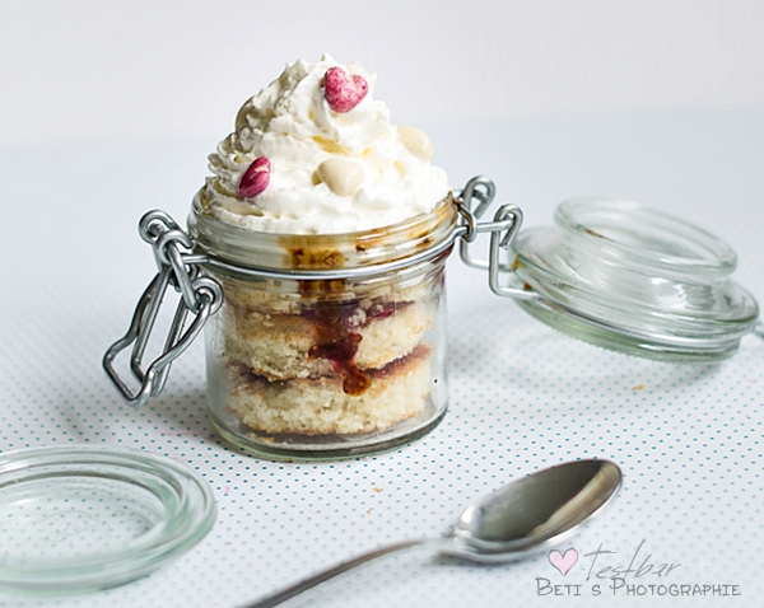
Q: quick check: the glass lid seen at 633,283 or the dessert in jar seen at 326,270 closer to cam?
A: Should be the dessert in jar.
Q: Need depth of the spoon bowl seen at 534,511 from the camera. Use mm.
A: Depth: 431 mm.
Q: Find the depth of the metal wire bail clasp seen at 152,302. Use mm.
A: Somewhere near 464 mm.
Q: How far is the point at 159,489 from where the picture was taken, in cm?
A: Its depth is about 44.2 cm.
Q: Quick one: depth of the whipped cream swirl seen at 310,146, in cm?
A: Around 44.7 cm.
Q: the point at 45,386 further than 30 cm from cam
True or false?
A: true
